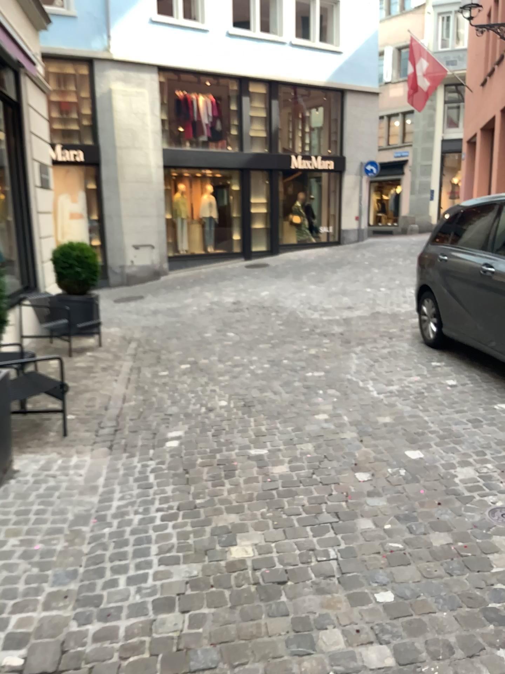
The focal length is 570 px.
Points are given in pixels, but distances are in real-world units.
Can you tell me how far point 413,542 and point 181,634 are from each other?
1.06 metres

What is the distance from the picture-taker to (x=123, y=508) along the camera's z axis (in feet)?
9.78

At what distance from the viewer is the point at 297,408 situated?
14.3ft

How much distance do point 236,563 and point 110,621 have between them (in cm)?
56

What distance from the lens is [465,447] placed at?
11.2ft

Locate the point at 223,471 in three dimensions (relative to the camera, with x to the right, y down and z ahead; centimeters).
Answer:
(-16, 83, 336)

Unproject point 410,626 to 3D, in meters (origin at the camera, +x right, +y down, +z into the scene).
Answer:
(0.56, 1.04, 2.00)

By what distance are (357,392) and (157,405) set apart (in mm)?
1631

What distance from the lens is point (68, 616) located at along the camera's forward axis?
85.8 inches

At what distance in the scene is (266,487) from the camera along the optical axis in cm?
311

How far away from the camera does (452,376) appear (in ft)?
15.8

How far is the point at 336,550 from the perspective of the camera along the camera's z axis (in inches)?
96.7

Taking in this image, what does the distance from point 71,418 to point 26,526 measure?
5.54 feet

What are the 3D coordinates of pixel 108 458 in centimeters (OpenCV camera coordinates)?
(-93, 83, 368)

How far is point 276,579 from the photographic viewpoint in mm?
2293

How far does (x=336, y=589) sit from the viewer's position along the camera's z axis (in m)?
2.20

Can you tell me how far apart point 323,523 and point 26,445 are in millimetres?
2284
